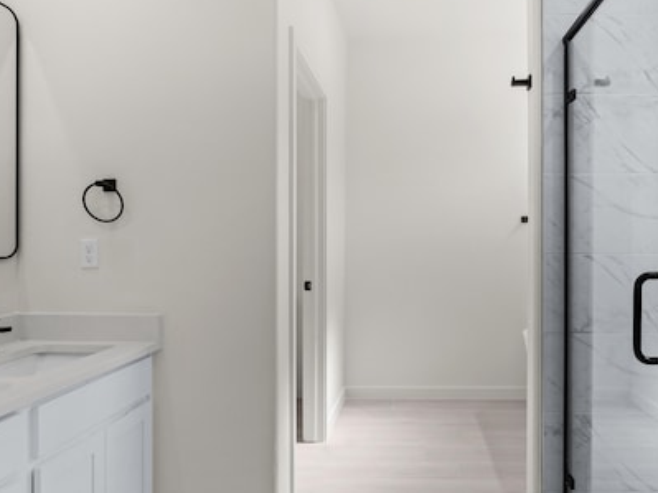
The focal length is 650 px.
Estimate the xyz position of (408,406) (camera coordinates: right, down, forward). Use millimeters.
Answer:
(567, 1136, 4552)

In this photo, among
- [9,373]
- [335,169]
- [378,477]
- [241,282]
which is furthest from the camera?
[335,169]

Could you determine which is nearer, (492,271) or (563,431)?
(563,431)

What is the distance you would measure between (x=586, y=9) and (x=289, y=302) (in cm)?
158

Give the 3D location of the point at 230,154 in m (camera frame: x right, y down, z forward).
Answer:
(-0.36, -0.35, 2.48)

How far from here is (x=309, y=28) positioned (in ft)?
10.7

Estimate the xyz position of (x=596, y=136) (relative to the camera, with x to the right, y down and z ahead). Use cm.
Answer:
(85, -35, 198)

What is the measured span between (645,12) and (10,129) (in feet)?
7.23

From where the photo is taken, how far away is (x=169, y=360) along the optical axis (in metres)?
2.52

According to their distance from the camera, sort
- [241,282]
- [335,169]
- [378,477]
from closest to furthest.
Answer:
[241,282]
[378,477]
[335,169]

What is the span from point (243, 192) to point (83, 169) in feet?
2.02

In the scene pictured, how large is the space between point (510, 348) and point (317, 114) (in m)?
2.23

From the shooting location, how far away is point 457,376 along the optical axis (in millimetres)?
4696

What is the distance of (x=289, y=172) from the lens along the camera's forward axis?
2661 mm

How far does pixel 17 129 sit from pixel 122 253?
61 cm

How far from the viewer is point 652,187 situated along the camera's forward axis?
153 cm

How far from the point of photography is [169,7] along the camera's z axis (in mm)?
2511

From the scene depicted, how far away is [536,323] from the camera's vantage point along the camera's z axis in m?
2.39

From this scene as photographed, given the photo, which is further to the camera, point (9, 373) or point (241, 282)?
point (241, 282)

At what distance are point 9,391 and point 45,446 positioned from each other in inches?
8.0

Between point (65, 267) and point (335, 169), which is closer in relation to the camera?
point (65, 267)

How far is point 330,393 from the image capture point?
13.5ft

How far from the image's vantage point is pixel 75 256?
2.57 metres
